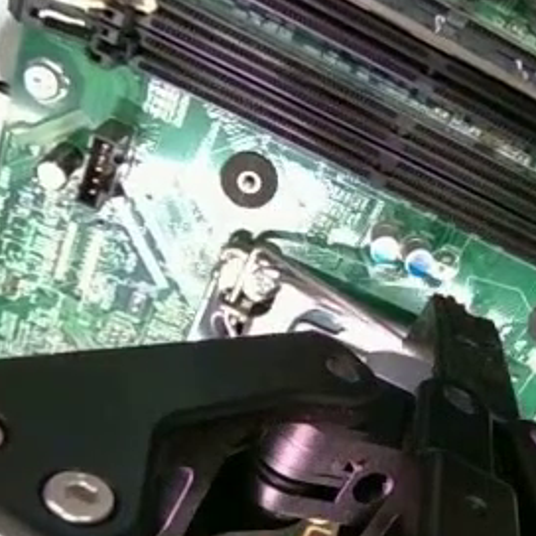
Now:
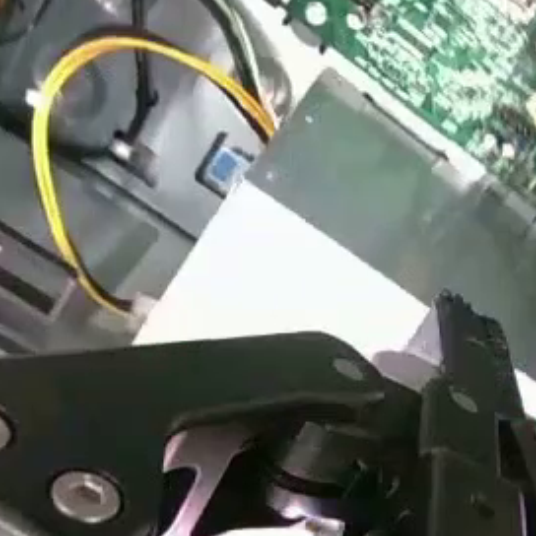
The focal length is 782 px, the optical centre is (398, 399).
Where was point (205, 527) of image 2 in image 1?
on the gripper
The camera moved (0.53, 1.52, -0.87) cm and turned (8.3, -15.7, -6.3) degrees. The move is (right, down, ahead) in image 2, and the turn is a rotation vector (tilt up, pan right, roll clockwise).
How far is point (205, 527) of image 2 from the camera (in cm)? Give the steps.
Match in image 1: it moves with the camera, so can't triangulate
Estimated depth ≈ 10.4 cm
